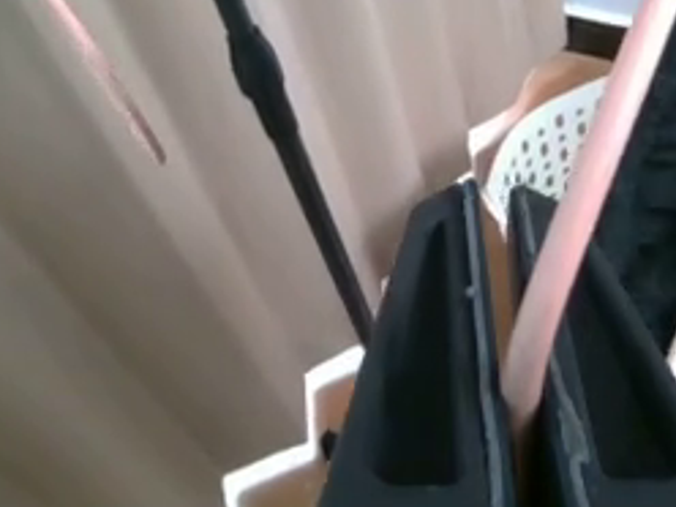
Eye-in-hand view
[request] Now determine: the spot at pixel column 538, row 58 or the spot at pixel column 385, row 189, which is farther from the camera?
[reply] spot at pixel column 538, row 58
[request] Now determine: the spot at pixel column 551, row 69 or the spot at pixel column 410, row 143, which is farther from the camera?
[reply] spot at pixel column 551, row 69
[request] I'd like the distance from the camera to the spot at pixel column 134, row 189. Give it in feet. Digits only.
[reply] 3.0
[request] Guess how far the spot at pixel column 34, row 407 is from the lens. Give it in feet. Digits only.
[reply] 2.9
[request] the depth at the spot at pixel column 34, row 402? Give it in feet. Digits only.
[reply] 2.9
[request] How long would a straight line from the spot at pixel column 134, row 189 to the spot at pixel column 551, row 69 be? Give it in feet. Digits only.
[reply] 2.8
